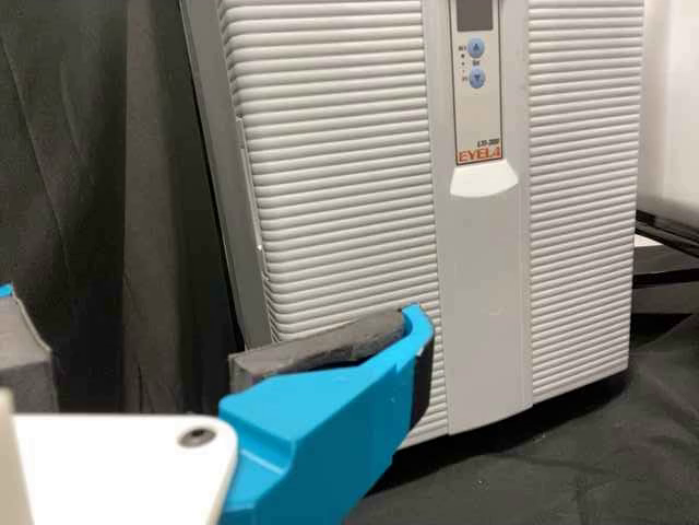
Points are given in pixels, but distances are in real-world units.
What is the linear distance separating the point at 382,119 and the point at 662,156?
26.3 cm

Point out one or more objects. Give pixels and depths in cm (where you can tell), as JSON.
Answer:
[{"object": "grey edge strip", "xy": [227, 197]}, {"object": "ribbed door", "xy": [339, 186], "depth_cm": 31.2}]

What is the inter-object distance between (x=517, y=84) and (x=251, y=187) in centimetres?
19.3

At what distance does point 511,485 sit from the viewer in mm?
377

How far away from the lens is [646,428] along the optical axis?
0.408 m

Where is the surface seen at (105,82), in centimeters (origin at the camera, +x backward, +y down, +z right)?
(-48.8, -17.4, -23.8)

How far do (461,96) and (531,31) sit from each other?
6.7 cm

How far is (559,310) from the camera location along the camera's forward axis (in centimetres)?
39.2

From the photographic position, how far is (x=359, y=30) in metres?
0.296

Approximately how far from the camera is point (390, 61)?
0.306m

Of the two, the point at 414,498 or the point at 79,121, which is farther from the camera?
the point at 79,121

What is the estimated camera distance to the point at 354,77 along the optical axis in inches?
11.84

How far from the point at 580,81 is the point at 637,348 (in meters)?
0.282

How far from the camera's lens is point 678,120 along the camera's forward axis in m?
0.393

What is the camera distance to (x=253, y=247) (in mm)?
329

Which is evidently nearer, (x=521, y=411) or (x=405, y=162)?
(x=405, y=162)

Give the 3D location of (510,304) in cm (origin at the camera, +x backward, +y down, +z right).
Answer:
(-37.3, 3.5, 12.4)
